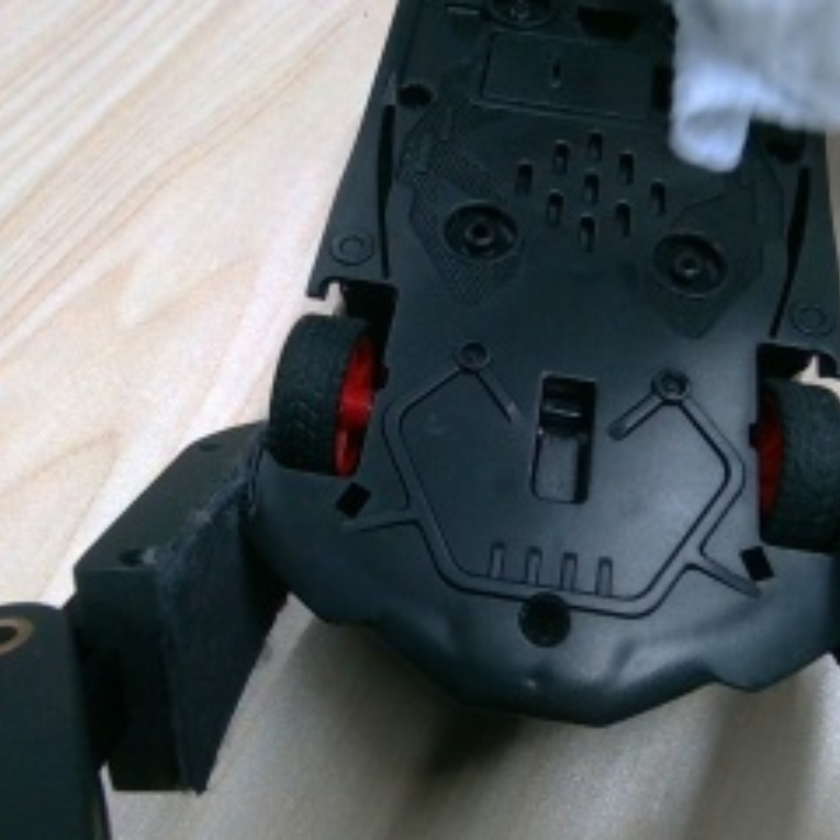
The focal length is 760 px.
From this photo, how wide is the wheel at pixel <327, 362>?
About 1.1 cm

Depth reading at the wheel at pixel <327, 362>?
About 7.9 cm

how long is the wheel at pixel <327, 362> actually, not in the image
About 1.7 cm

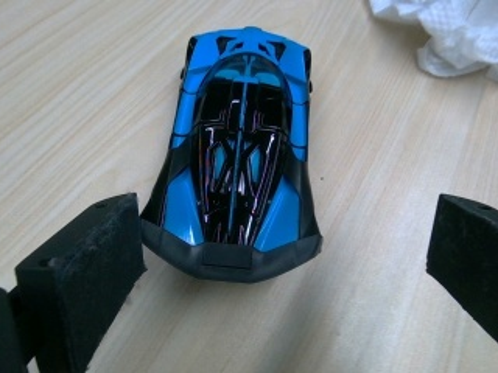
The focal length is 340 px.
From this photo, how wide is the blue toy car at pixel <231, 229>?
About 6.1 cm

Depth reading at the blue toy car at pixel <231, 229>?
About 12.7 cm

